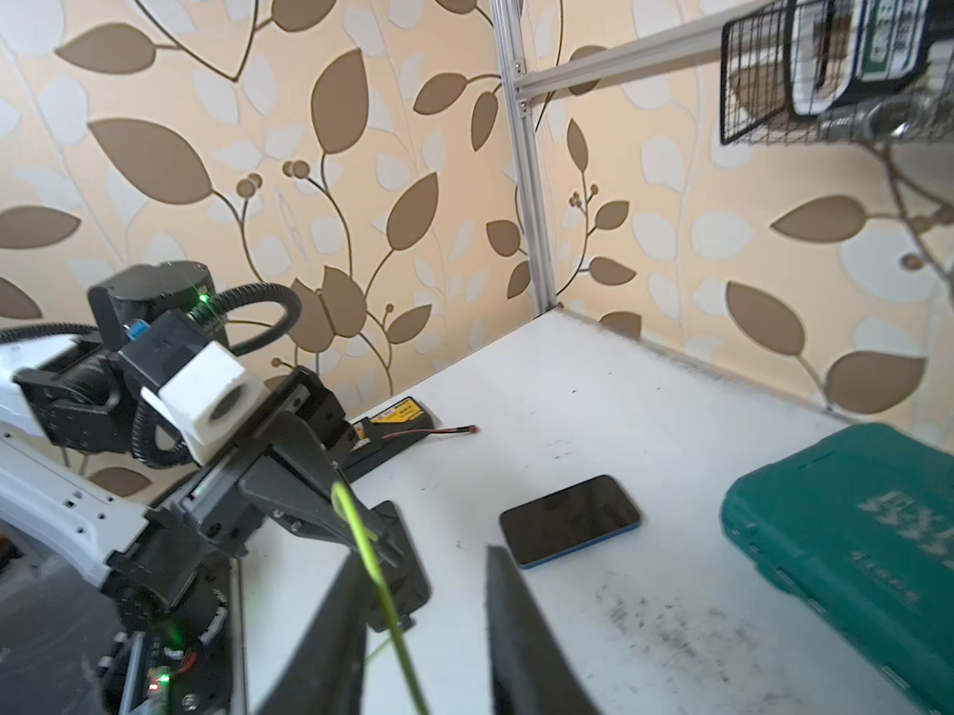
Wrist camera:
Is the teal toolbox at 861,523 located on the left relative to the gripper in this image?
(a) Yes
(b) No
(b) No
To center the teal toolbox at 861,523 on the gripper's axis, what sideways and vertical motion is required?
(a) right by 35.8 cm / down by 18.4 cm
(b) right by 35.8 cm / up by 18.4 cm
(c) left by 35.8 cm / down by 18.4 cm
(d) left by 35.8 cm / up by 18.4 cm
(a) right by 35.8 cm / down by 18.4 cm
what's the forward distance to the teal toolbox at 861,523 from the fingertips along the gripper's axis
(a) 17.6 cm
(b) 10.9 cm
(a) 17.6 cm
